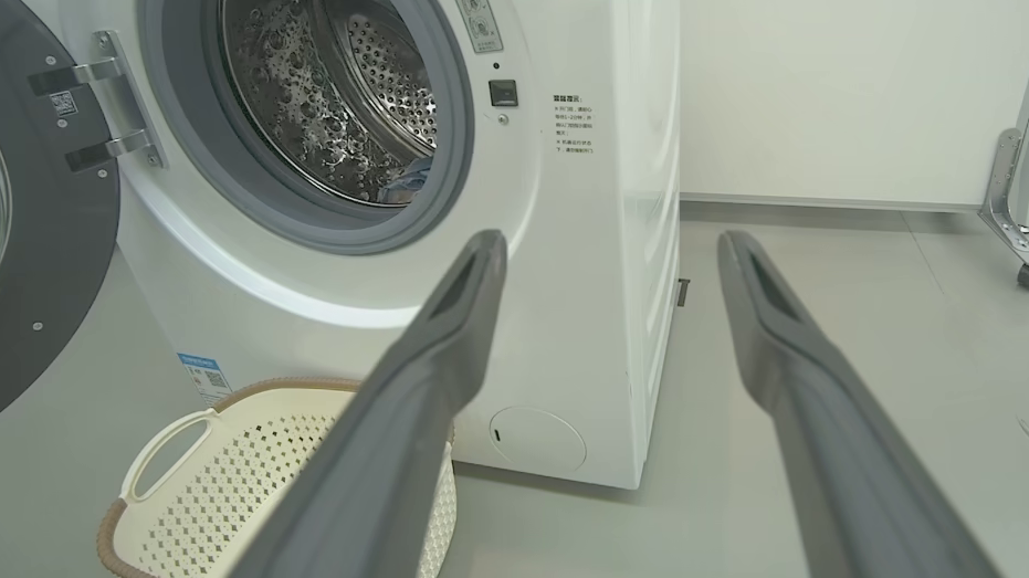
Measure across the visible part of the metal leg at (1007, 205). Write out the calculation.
True span ≈ 25.2 cm
Opposite edges: (995, 153), (1027, 288)
Span in pixels = √((1027 − 995)² + (288 − 153)²) = 139 px
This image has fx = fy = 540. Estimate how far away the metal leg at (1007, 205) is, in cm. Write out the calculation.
Distance = focal length × true span ÷ span in pixels = 540 × 25.2 ÷ 139 = 97.9 cm
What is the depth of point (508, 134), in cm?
45.3
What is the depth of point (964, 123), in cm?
96.9
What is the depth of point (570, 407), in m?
0.57
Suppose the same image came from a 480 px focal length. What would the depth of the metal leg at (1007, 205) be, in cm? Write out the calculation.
Distance = focal length × true span ÷ span in pixels = 480 × 25.2 ÷ 139 = 87.0 cm
